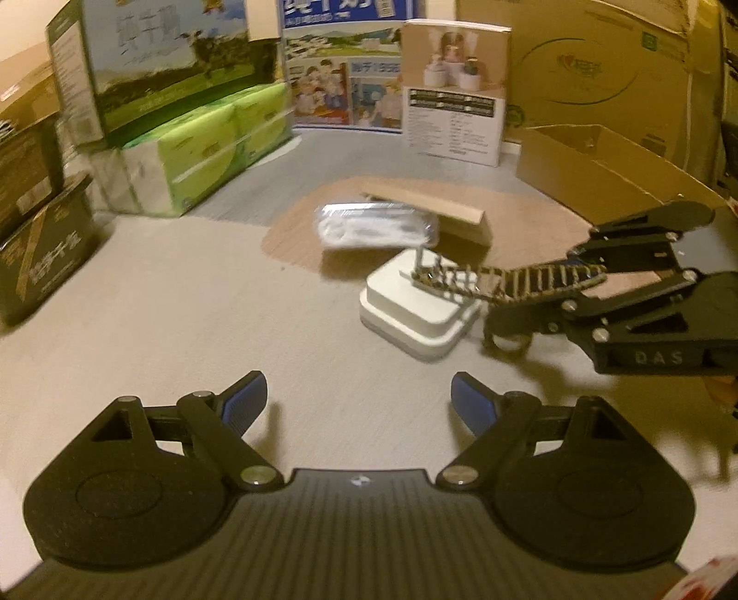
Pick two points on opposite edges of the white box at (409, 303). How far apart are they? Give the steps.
Actual size ~ 6.3 cm
Endpoints: (371, 273), (458, 341)
Size in the image = sqrt((458 - 371)**2 + (341 - 273)**2) = 110 px
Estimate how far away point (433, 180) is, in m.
0.364
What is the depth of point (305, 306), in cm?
22.9
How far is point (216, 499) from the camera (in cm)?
5.0
